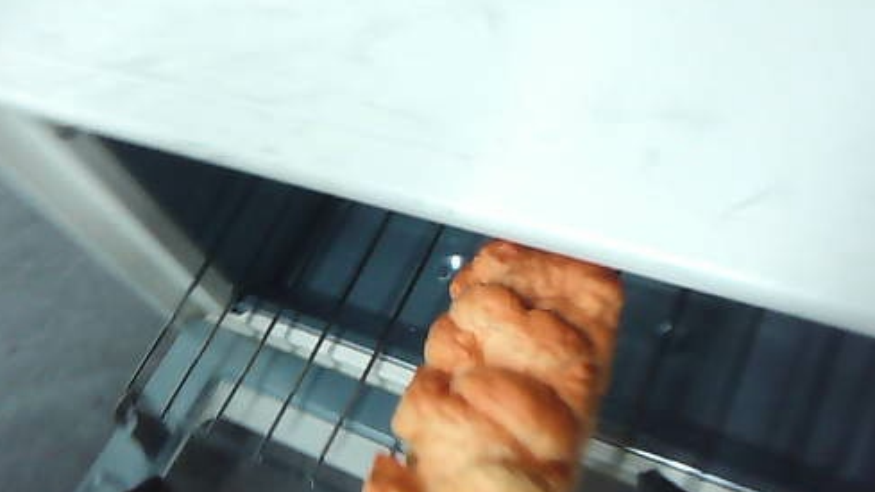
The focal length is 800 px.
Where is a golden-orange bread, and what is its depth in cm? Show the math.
Location: (569, 287)
Endpoints: (475, 258), (616, 324)
Size in the image = √((616 - 475)² + (324 - 258)²) = 156 px
Real size ≈ 4.6 cm
Depth = focal length × real size / size in the image = 800 × 4.6 / 156 = 23.6 cm
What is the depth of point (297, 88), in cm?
17.1
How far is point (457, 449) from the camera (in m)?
0.214
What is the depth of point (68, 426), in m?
0.411
